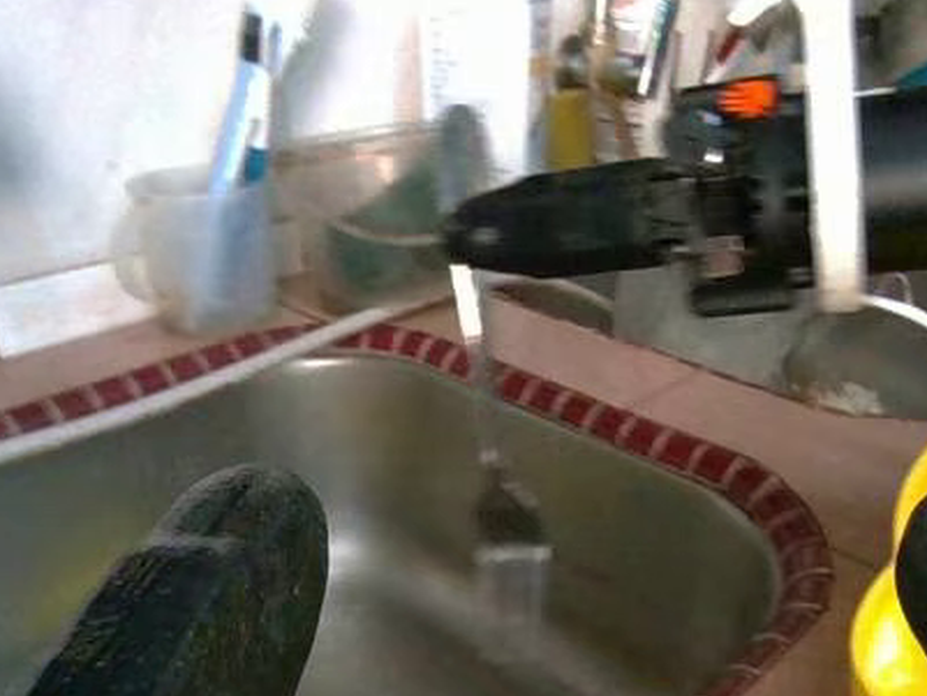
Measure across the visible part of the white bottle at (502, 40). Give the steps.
Actual span ~ 7.6 cm
Edges: (422, 37), (549, 43)
Apparent span = sqrt((549 - 422)**2 + (43 - 37)**2) = 127 px
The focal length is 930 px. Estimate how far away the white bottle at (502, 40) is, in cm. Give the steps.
Distance from the camera = focal length * actual span / apparent span = 930 * 7.6 / 127 = 55.7 cm
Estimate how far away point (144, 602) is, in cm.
7.1
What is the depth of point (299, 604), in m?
0.094
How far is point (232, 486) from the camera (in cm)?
9.3
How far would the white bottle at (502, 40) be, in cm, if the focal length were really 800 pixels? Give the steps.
Distance from the camera = focal length * actual span / apparent span = 800 * 7.6 / 127 = 47.9 cm
